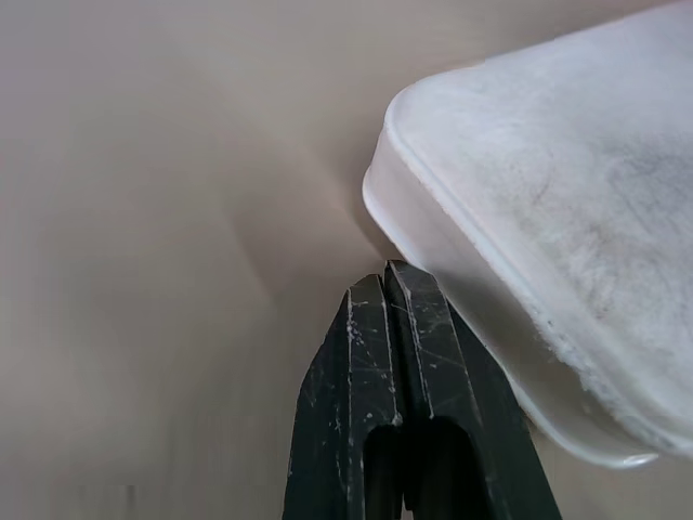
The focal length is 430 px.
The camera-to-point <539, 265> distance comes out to 3.0 in.
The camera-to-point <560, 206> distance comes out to 3.4 in.
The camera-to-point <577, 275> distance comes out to 3.0 in.
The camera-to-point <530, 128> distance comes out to 3.9 in.
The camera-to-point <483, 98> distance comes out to 4.0 in.
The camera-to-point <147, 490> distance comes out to 3.1 in.
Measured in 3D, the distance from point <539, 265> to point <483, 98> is 1.9 in.
